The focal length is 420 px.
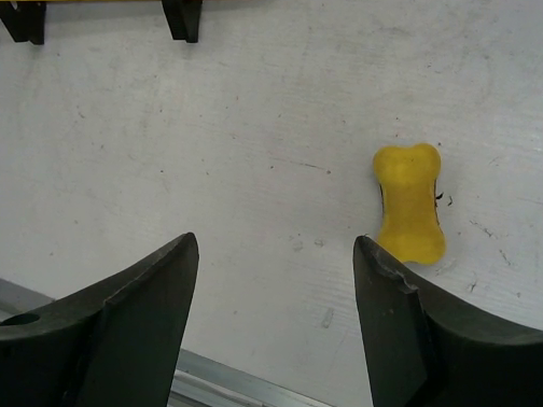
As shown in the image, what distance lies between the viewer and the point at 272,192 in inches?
11.77

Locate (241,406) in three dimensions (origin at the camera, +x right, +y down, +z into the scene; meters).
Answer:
(-0.022, 0.151, 0.315)

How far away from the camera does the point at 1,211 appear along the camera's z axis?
38.2cm

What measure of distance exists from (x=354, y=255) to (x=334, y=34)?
7.53 inches

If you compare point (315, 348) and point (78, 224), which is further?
point (78, 224)

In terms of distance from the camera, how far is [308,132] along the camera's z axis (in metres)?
0.29

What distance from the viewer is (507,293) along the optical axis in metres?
0.25

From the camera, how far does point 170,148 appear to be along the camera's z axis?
324mm

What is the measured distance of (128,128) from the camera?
1.103 feet

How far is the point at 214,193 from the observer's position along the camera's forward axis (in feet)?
1.03

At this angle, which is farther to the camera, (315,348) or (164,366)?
(315,348)

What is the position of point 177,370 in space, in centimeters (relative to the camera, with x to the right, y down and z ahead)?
(-7.3, 13.0, 33.1)

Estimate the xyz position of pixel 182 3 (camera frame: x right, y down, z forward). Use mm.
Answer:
(-61, -137, 290)

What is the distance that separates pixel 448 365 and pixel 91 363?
0.190ft

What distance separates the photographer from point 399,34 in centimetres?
26.8

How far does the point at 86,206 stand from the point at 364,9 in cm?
26.2

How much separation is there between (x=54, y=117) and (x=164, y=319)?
0.31 m

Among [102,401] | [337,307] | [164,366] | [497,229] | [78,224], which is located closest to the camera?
[102,401]

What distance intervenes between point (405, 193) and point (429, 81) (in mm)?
75

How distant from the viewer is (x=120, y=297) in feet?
0.29

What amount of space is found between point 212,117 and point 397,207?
14.8cm

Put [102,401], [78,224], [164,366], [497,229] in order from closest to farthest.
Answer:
[102,401] → [164,366] → [497,229] → [78,224]

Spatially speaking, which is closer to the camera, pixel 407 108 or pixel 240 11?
pixel 407 108
